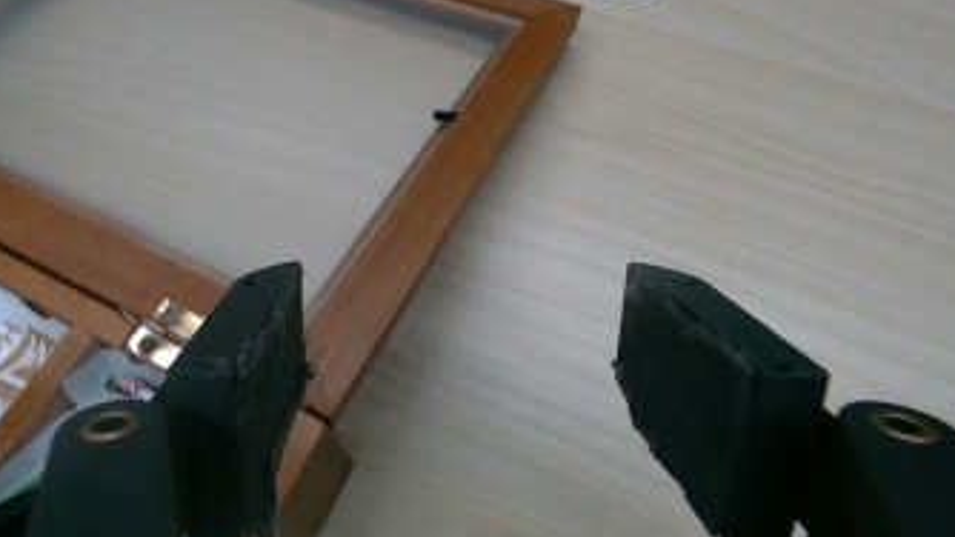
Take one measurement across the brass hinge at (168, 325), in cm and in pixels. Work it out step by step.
Real size: about 1.6 cm
Endpoints: (143, 359), (183, 307)
Size in the image = sqrt((183 - 143)^2 + (359 - 307)^2) = 66 px
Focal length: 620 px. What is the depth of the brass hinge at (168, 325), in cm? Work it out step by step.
Depth = focal length * real size / size in the image = 620 * 1.6 / 66 = 15.0 cm
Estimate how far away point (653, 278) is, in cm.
9.3
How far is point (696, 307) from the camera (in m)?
0.084
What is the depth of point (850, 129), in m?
0.231
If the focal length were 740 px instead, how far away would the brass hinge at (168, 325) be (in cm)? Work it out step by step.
Depth = focal length * real size / size in the image = 740 * 1.6 / 66 = 17.9 cm
